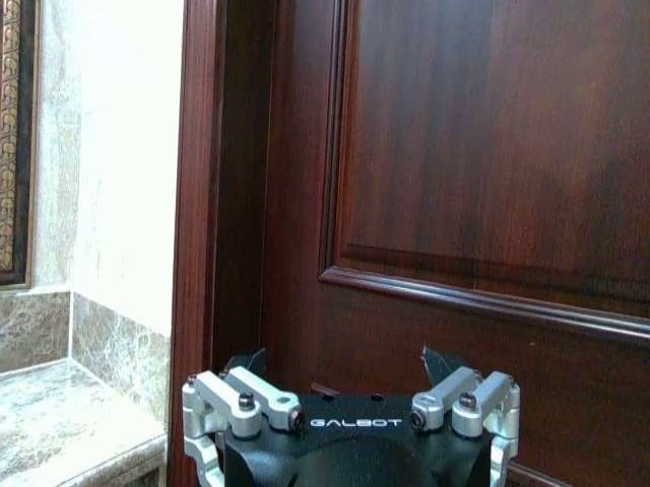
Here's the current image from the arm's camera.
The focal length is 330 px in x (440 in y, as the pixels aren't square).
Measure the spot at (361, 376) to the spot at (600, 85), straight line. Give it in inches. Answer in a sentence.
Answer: The estimated distance from the spot at (600, 85) to the spot at (361, 376) is 14.5 inches.
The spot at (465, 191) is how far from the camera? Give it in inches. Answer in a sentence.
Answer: Looking through the camera, the spot at (465, 191) is about 15.6 inches away.
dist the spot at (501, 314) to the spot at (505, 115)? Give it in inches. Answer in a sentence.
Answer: The distance separating the spot at (501, 314) and the spot at (505, 115) is roughly 6.7 inches.
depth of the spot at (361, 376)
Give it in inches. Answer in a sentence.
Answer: Looking through the camera, the spot at (361, 376) is about 18.3 inches away.
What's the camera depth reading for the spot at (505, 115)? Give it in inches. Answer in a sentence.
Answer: Relative to the camera, the spot at (505, 115) sits at a depth of 14.7 inches.
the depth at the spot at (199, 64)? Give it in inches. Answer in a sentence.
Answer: The distance between the camera and the spot at (199, 64) comes out to 18.9 inches.
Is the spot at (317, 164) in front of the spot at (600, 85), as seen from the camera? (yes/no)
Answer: no
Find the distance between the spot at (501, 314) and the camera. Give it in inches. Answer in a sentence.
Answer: Measured from the camera, the spot at (501, 314) is 14.6 inches away.
